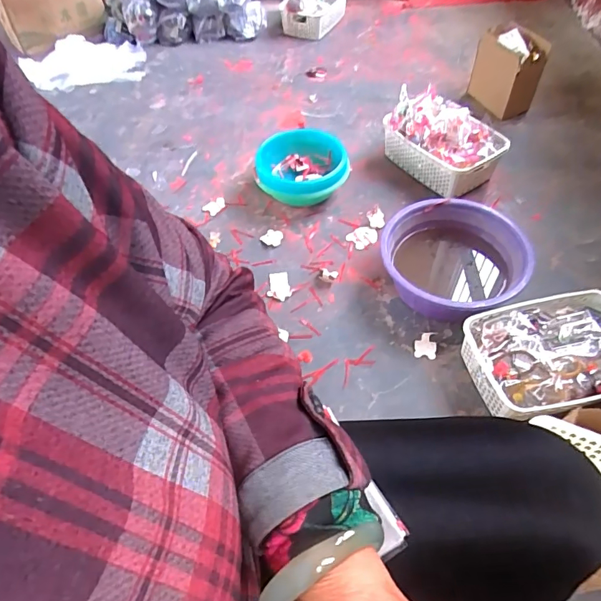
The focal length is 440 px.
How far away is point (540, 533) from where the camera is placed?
32.7 cm

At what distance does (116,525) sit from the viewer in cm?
16.0

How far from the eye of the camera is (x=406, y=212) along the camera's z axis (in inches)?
38.22

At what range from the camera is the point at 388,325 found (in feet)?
3.026

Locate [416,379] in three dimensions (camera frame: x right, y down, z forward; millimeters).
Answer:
(220, 151, 844)

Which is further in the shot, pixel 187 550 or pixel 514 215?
pixel 514 215

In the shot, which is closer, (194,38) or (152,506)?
(152,506)

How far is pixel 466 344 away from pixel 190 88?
54.02 inches

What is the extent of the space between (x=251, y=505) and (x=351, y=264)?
0.841 metres

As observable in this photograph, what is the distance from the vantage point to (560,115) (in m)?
1.342

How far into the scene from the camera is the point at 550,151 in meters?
1.214

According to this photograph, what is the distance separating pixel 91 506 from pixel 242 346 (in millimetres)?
148

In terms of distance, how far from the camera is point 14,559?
0.133 meters

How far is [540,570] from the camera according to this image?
0.331 meters

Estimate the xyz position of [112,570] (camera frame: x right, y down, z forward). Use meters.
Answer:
(-0.066, 0.095, 0.156)

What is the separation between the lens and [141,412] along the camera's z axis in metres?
0.190

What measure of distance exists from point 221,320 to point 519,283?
0.710 meters

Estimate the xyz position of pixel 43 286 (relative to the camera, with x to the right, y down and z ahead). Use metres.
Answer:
(-0.091, -0.005, 0.157)

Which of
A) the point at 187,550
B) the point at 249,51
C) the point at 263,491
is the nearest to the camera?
the point at 187,550

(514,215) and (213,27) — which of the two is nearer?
(514,215)

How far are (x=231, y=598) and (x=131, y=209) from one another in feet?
0.632

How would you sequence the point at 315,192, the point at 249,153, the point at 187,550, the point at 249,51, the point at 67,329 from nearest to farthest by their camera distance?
the point at 67,329, the point at 187,550, the point at 315,192, the point at 249,153, the point at 249,51

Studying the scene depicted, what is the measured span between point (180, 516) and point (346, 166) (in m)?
1.018
